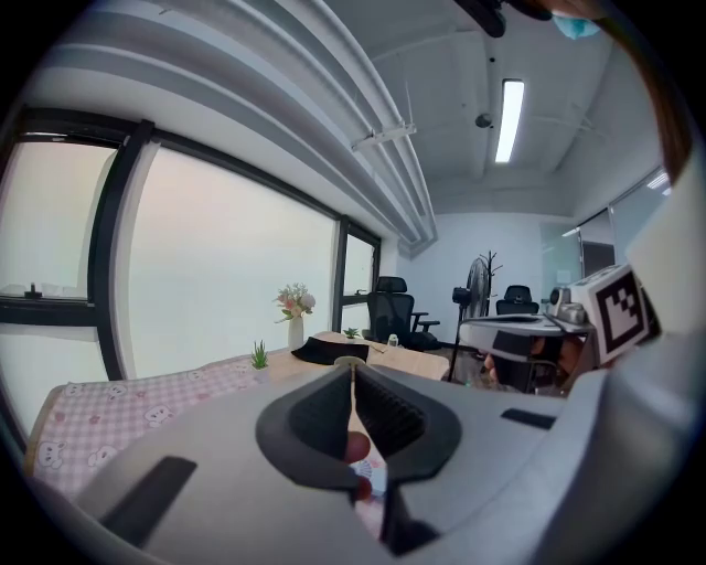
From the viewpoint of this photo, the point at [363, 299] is 7.2 feet away.
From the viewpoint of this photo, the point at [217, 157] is 2.2 feet away.
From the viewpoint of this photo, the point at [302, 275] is 4.5 feet away.
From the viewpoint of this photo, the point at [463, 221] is 8.8 feet away.
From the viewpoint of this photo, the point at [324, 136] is 2.9 feet away.
